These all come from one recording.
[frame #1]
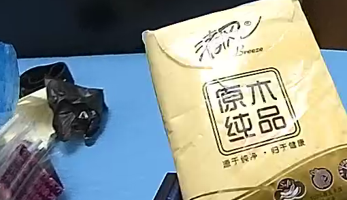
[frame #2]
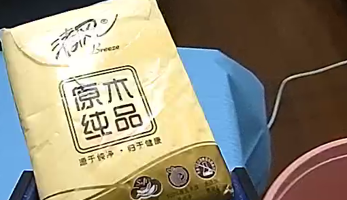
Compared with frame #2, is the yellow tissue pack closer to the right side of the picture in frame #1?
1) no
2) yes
2) yes
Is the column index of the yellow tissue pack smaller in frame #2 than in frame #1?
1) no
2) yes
2) yes
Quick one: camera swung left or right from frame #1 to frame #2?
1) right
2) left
1) right
